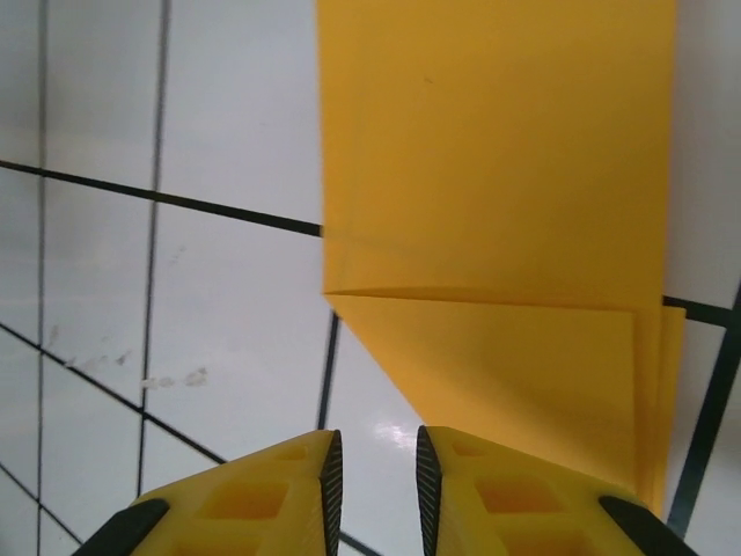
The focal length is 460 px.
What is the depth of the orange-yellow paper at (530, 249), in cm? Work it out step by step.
True span ≈ 9.2 cm
Edge pixels: (325, 249), (662, 249)
Span in the image = 662 − 325 = 337 px
Distance from the camera = focal length × true span / span in the image = 460 × 9.2 / 337 = 12.6 cm
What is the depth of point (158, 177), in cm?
19.0
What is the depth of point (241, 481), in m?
0.070
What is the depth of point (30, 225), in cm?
25.5
